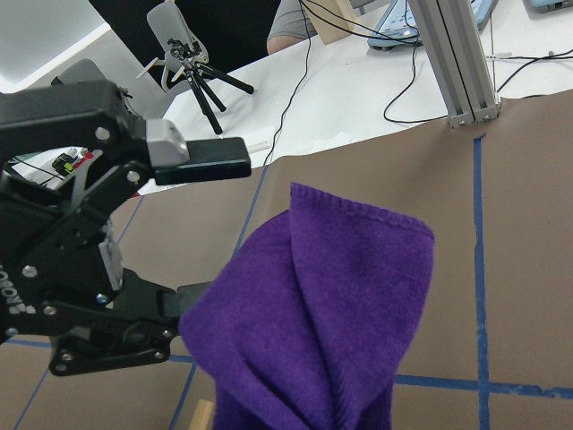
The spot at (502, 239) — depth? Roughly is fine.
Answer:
48 centimetres
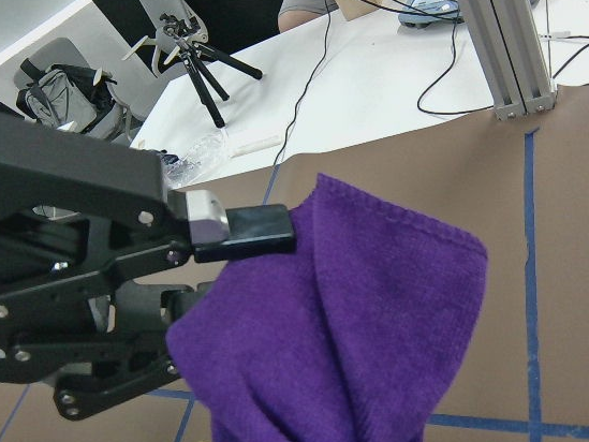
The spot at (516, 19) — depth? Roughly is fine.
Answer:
52 centimetres
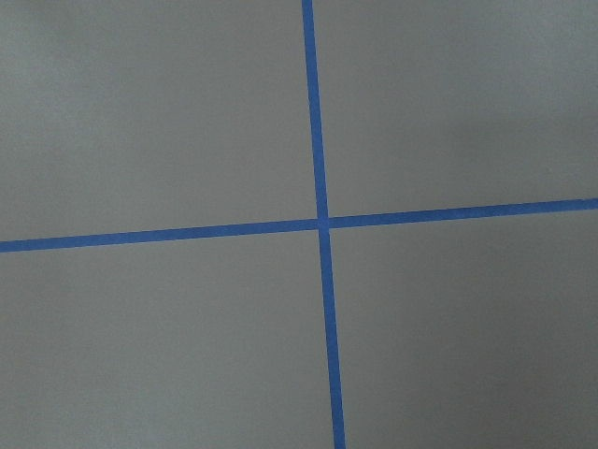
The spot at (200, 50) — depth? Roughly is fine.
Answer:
40 centimetres
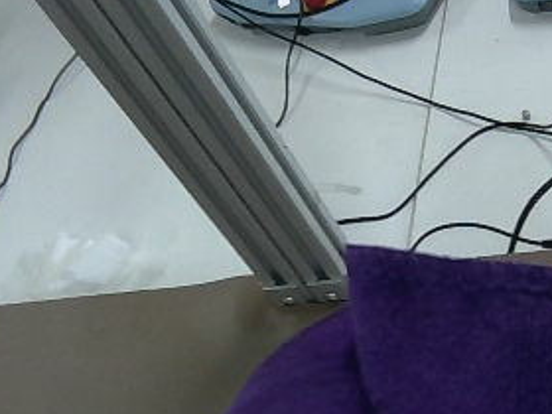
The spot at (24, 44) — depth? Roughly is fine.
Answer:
130 centimetres
